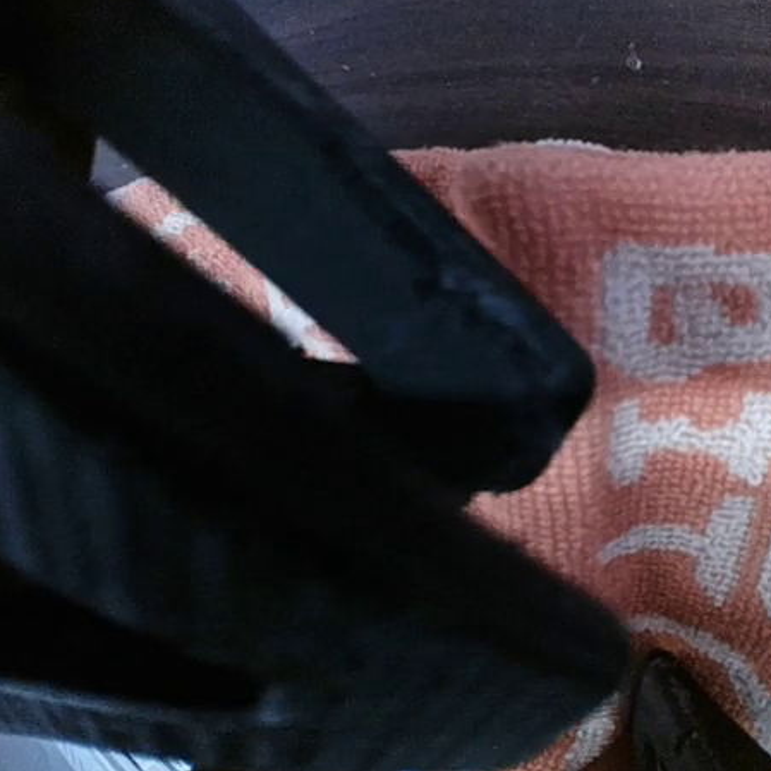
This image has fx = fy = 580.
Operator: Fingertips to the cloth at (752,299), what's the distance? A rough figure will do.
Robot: 8 centimeters
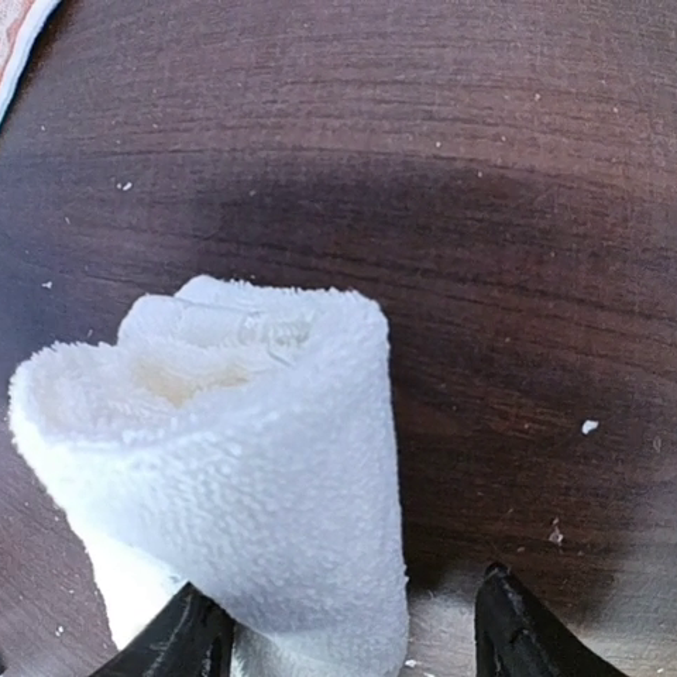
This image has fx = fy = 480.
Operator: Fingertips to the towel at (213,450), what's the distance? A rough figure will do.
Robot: 6 centimeters
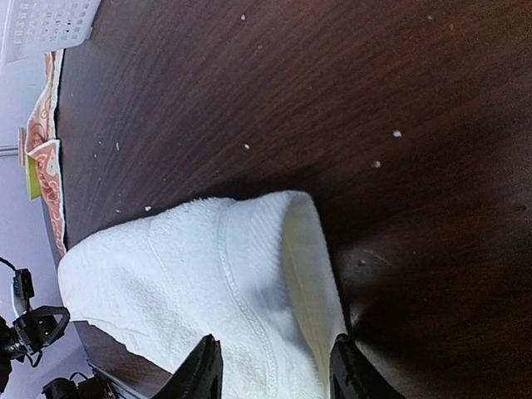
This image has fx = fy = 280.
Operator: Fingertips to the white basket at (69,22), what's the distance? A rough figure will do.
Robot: 35 centimeters
